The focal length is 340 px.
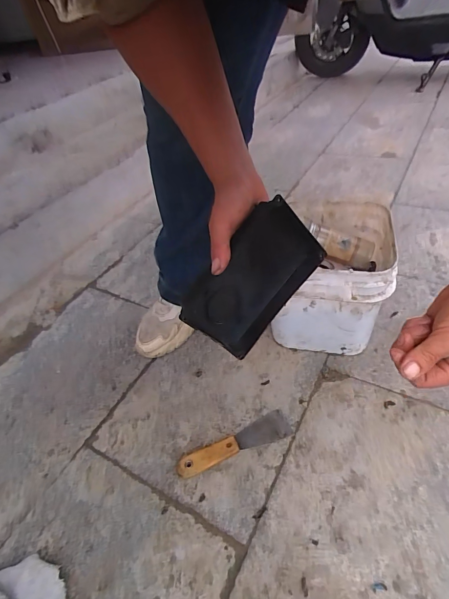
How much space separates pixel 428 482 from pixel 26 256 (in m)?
1.053

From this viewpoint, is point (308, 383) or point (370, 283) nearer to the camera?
point (370, 283)

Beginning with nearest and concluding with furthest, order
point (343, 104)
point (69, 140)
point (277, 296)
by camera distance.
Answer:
point (277, 296)
point (69, 140)
point (343, 104)

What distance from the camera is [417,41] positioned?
156.6 cm

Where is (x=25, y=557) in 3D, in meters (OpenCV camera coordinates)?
(-0.274, 0.354, 0.473)

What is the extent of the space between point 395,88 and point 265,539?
2.059m

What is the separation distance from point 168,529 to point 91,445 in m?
0.192

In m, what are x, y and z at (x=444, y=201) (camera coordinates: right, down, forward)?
(0.593, -0.263, 0.929)

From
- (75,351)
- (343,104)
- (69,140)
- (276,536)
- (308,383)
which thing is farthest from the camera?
(343,104)

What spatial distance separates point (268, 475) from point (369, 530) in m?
0.140

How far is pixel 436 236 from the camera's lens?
82.6 centimetres

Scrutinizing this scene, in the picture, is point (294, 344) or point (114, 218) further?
point (114, 218)

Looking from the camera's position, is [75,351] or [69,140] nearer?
[75,351]

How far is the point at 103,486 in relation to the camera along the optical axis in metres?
0.527

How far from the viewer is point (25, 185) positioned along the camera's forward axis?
1.044m

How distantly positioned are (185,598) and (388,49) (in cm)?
213.6

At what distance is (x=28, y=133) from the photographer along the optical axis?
1.182m

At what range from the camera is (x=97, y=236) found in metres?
1.039

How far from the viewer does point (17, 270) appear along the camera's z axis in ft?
3.163

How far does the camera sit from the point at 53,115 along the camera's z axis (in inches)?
50.31

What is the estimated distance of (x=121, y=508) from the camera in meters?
0.501

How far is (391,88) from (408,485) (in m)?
1.945

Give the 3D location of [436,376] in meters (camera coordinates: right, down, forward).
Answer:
(0.188, 0.069, 0.305)
